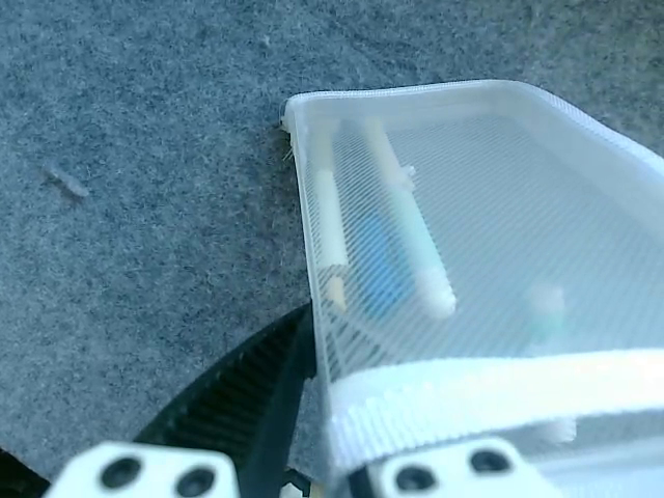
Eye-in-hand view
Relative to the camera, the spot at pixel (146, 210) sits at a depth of 26.8 cm.
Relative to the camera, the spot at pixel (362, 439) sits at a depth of 8.3 cm.
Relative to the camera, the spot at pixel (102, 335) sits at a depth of 27.5 cm.
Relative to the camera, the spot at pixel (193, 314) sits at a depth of 27.3 cm.
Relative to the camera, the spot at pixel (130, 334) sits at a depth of 27.6 cm.
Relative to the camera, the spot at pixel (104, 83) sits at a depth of 26.4 cm.
